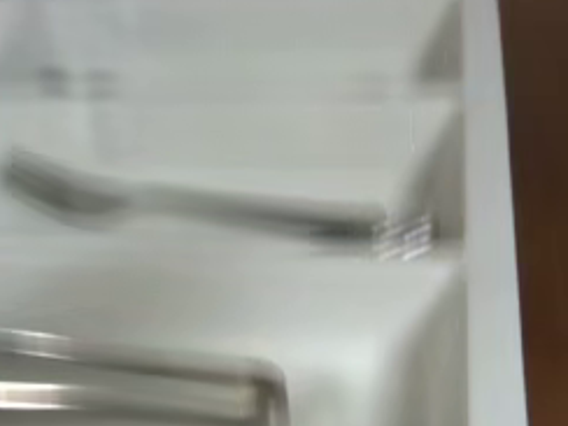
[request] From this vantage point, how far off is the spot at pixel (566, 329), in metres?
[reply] Approximately 0.302 m.
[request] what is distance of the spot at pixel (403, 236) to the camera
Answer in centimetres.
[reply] Approximately 34.4 cm.
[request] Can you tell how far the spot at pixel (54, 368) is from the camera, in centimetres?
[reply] Approximately 30.7 cm.
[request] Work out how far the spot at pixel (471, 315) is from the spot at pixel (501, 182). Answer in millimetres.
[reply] Approximately 68 mm.
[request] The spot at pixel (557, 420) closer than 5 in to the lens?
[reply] No.
